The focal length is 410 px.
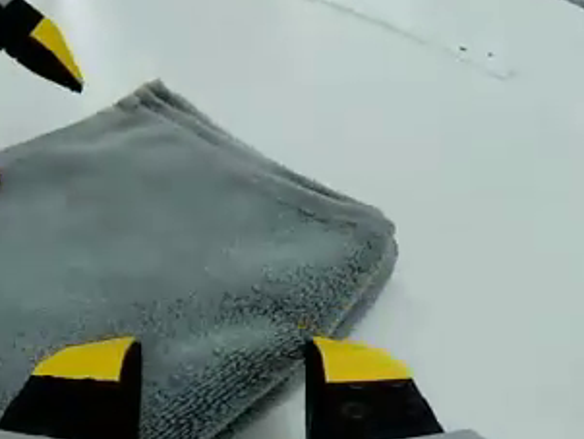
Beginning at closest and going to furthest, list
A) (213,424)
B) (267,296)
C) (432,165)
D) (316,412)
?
(316,412) < (213,424) < (267,296) < (432,165)

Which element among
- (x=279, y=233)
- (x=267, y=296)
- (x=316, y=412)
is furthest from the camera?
(x=279, y=233)

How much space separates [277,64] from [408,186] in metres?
0.168

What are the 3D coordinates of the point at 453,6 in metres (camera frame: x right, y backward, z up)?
(0.245, -0.496, 0.287)

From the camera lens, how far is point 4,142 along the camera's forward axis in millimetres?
243

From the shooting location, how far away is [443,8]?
0.484 meters

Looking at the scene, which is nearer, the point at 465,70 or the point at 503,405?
the point at 503,405

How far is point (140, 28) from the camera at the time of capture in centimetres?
38.5

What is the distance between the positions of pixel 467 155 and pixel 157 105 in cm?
20.9

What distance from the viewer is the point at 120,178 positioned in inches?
7.52

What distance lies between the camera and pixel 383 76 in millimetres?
331

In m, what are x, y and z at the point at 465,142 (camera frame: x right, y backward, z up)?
(0.127, -0.275, 0.051)

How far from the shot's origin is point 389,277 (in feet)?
0.609

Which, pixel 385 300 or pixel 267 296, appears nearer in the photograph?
pixel 267 296

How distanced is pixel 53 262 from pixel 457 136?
0.267 meters

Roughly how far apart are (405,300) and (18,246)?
7.06 inches

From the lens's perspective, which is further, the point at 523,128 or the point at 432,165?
the point at 523,128

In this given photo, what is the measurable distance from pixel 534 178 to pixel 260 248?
20.9 centimetres

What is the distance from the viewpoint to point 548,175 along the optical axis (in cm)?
25.8

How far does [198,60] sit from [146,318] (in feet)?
0.866

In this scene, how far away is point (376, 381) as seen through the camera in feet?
0.300

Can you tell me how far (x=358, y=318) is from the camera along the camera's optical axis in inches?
7.12

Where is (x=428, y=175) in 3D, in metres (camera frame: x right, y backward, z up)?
(0.087, -0.248, 0.025)
